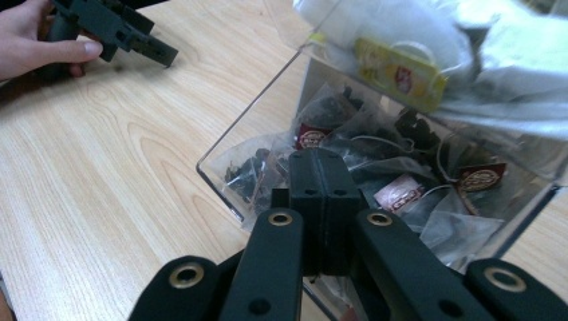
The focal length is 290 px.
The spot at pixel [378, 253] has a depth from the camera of 6.1 centimetres.
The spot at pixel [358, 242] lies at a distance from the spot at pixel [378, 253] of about 1.1 centimetres.
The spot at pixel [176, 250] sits 20.7 centimetres from the camera.
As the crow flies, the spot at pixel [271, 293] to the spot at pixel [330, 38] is 9.4 centimetres.
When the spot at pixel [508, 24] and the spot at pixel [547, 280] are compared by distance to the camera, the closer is the spot at pixel [508, 24].
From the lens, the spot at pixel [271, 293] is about 5.0 centimetres away.
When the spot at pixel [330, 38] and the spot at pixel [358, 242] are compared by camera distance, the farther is the spot at pixel [330, 38].
